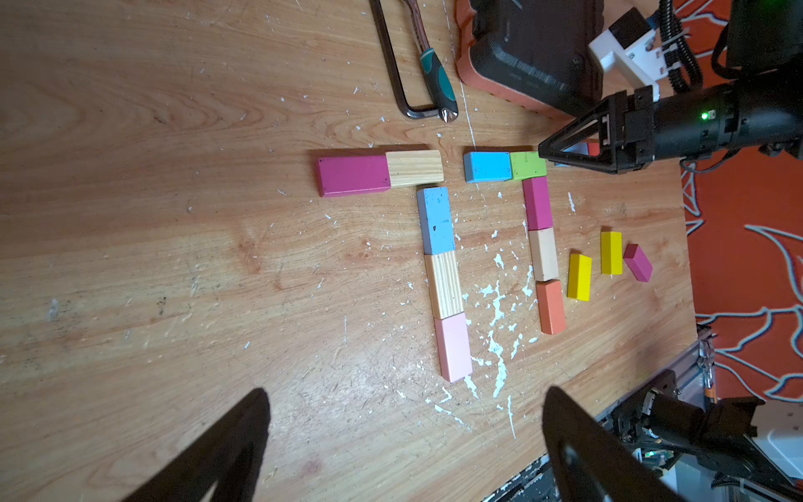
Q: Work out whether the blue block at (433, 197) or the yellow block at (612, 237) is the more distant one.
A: The yellow block lies farther out.
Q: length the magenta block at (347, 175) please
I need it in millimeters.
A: around 61 mm
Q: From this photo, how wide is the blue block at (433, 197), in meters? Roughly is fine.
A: Something like 0.03 m.
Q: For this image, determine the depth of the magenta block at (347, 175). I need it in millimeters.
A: Roughly 233 mm.
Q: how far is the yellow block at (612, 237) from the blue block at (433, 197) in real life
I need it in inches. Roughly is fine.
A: 12 in
